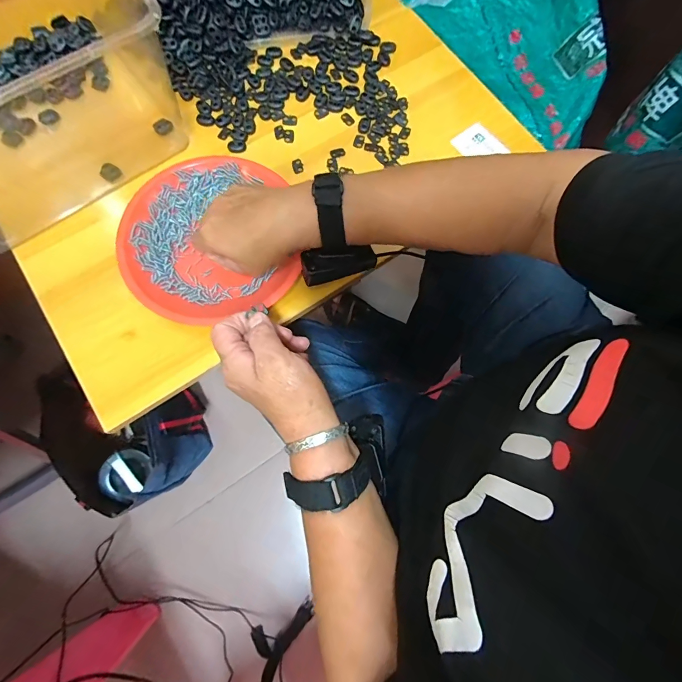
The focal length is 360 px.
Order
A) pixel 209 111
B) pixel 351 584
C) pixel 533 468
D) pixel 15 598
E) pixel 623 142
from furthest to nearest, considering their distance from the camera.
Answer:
pixel 15 598
pixel 623 142
pixel 209 111
pixel 351 584
pixel 533 468

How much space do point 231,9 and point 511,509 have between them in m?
0.610

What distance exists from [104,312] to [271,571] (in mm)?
680

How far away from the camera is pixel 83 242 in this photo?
40.5 cm

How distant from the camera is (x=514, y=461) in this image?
0.229 m

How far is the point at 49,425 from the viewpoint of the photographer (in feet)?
1.939

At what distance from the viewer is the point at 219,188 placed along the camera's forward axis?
40.6 cm

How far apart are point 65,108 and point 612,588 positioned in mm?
668

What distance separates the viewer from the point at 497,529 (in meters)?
0.202

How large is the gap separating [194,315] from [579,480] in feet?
1.113

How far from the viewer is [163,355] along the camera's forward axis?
376 mm

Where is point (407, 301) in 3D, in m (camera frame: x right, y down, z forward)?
(0.152, -0.091, 0.838)

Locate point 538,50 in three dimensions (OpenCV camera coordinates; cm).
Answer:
(42.0, -61.9, 77.5)

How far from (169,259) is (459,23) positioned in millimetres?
820

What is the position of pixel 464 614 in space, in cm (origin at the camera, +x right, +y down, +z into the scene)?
(6.4, 14.1, 18.8)

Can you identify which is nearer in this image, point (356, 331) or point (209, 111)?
point (209, 111)

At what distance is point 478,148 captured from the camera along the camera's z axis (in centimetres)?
45.3

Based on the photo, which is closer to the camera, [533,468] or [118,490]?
[533,468]

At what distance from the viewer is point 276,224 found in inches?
12.00

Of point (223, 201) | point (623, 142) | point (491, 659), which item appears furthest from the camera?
point (623, 142)

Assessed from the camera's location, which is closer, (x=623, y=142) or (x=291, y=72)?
(x=291, y=72)

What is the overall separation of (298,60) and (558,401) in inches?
20.17

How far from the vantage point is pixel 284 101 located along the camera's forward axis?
45.8cm
